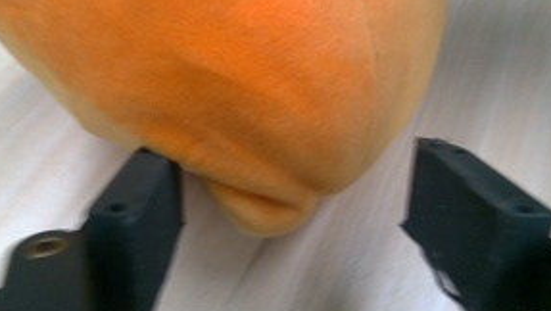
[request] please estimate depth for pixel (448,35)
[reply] 20.1 cm from the camera.
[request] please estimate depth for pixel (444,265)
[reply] 8.7 cm from the camera.
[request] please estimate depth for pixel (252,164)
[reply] 8.4 cm from the camera.
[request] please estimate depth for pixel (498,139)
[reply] 16.9 cm from the camera.
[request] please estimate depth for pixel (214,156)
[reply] 8.4 cm from the camera.
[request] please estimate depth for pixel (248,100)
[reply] 7.6 cm from the camera.
